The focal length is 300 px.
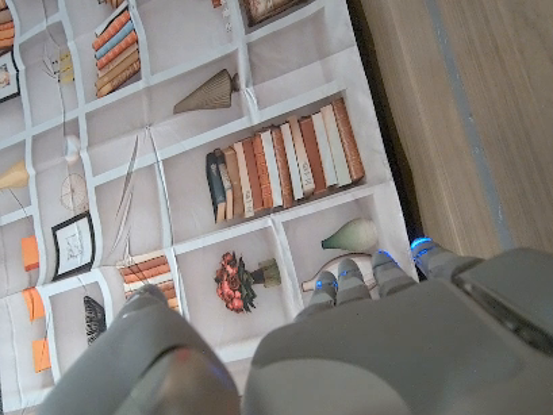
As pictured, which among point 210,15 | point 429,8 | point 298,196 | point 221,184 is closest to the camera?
point 429,8

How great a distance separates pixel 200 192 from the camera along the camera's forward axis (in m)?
0.527

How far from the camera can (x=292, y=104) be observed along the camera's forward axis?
1.664 feet

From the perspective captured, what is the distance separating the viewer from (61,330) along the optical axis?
560 mm

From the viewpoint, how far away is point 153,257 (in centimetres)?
52.5

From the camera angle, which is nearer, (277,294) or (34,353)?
(277,294)

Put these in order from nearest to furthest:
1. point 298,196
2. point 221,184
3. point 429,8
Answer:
1. point 429,8
2. point 298,196
3. point 221,184

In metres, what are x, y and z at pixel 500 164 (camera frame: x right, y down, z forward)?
(0.157, -0.027, 0.215)

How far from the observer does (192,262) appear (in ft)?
1.686

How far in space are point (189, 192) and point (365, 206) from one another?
300 millimetres

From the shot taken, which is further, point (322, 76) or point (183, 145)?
point (183, 145)

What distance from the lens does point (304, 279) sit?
47.2 centimetres

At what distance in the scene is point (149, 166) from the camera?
0.560m

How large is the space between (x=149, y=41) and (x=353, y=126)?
437 millimetres

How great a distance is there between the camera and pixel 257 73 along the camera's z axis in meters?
0.532

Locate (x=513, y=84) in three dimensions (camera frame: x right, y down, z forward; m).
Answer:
(0.140, -0.067, 0.185)

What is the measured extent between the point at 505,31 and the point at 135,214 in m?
0.551

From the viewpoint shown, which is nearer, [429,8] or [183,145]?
[429,8]

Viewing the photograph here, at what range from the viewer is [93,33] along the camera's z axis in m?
0.631

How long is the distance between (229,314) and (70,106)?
1.692ft

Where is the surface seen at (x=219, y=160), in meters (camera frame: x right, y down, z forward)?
(-0.100, -0.075, 0.529)

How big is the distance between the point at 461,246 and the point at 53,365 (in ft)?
2.337

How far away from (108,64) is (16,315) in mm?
503
